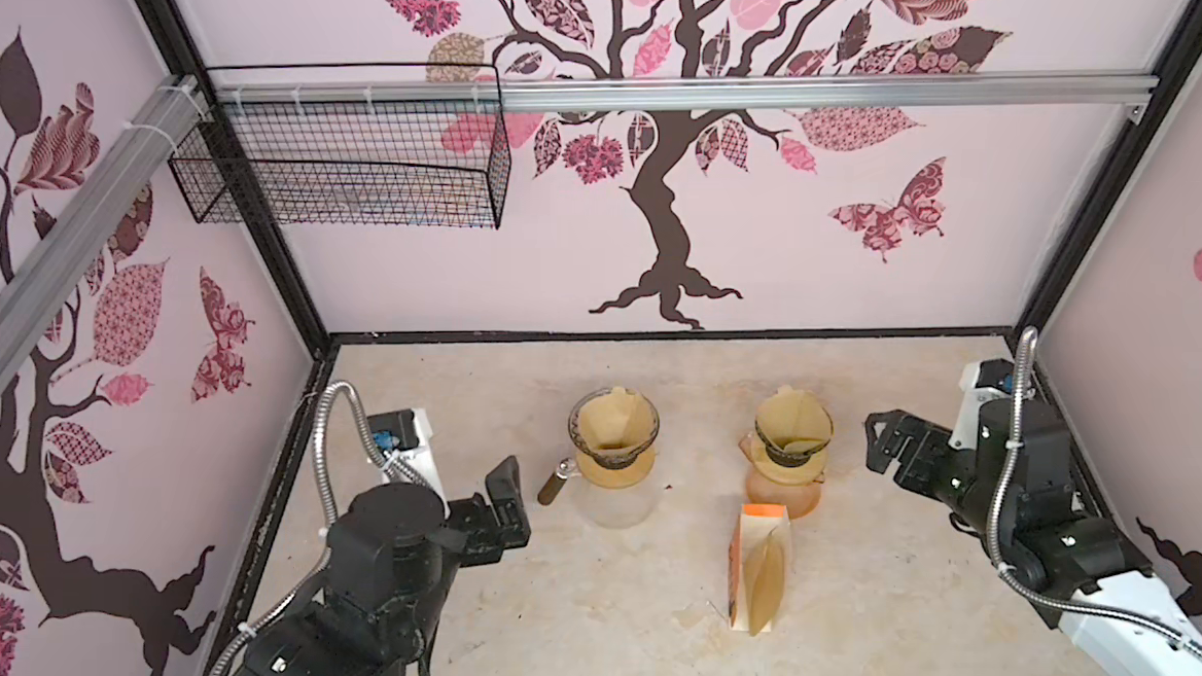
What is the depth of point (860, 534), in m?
0.995
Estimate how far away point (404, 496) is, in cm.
50.1
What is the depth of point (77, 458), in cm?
74.3
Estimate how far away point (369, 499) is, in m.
0.492
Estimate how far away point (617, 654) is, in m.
0.902
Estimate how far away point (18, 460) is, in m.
0.668
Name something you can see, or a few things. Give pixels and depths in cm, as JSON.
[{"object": "wooden dripper ring holder", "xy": [617, 478], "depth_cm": 91.6}, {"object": "grey glass dripper", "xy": [614, 456], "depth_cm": 87.6}, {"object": "green glass dripper", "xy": [800, 451], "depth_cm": 95.2}, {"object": "beige paper coffee filter", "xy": [620, 416], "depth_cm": 92.9}, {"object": "clear glass carafe brown handle", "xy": [609, 507], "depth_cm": 102.5}]
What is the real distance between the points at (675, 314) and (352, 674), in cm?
88.4
